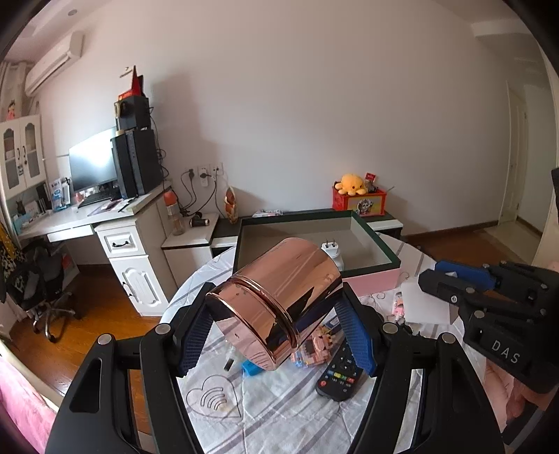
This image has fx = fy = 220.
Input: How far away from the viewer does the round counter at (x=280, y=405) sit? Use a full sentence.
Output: Looking through the camera, the round counter at (x=280, y=405) is about 17.9 centimetres away.
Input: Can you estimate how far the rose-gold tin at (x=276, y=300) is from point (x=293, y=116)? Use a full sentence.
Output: The distance of point (x=293, y=116) from the rose-gold tin at (x=276, y=300) is about 135.1 centimetres.
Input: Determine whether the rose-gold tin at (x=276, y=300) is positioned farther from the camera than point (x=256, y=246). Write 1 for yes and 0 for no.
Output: 0
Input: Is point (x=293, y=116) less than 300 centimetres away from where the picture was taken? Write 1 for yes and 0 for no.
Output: 1
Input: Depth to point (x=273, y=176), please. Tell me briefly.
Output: The range from the camera to point (x=273, y=176) is 136.2 centimetres.
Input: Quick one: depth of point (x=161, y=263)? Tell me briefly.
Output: The distance from the camera to point (x=161, y=263) is 107.8 centimetres.
